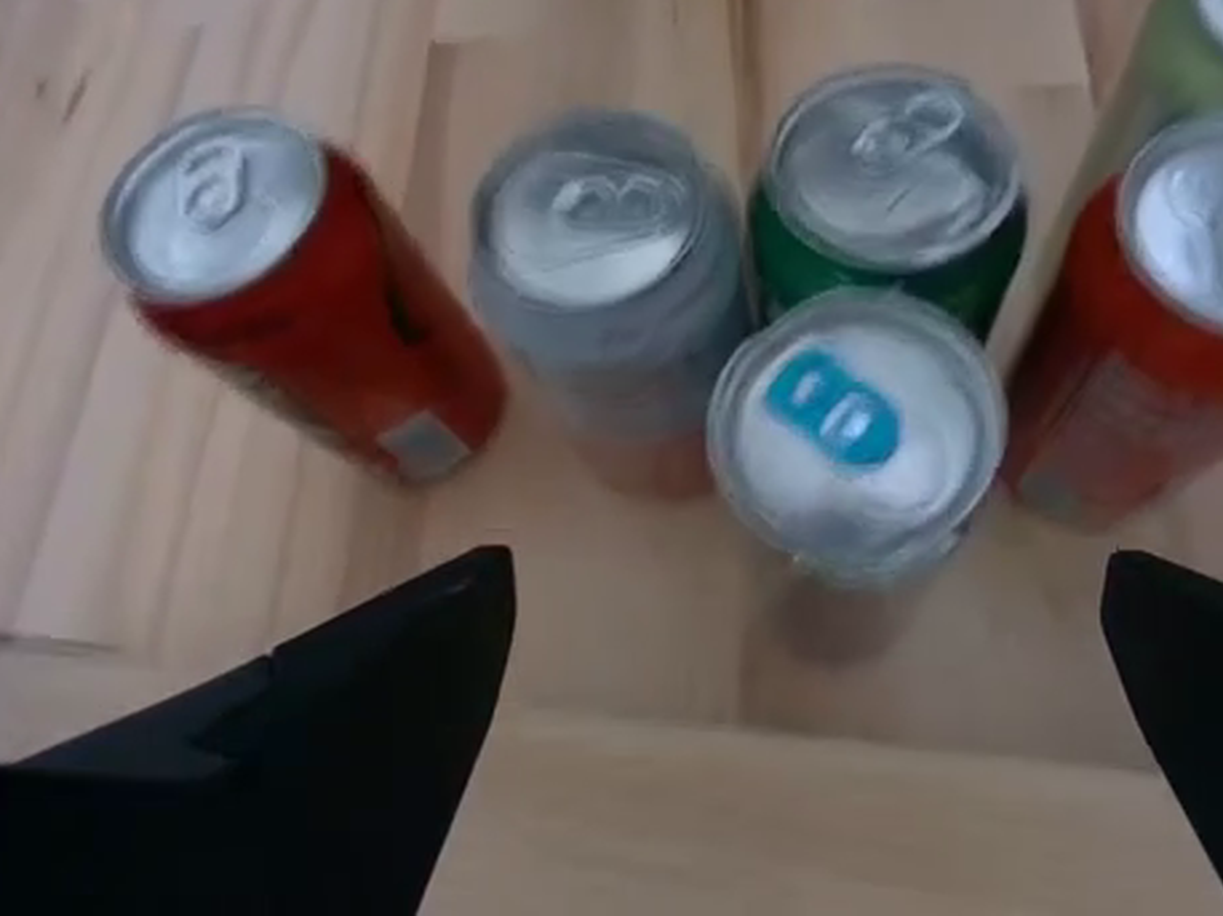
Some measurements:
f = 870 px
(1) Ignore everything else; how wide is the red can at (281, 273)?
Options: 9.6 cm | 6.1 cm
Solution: 6.1 cm
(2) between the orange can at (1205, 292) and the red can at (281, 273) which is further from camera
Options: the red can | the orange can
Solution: the red can
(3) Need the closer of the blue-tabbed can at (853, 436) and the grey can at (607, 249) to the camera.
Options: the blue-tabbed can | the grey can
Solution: the blue-tabbed can
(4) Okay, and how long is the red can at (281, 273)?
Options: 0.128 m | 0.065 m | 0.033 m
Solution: 0.128 m
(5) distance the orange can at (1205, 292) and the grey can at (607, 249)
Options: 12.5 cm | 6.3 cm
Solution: 12.5 cm
